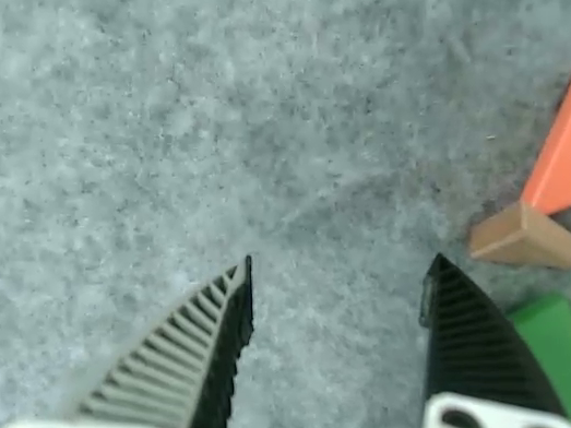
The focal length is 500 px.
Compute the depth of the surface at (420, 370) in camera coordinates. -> 14.8 cm
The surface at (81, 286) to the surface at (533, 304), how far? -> 12.8 cm
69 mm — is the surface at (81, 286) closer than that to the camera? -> no
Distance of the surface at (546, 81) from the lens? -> 13.6 cm
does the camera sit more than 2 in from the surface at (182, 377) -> yes
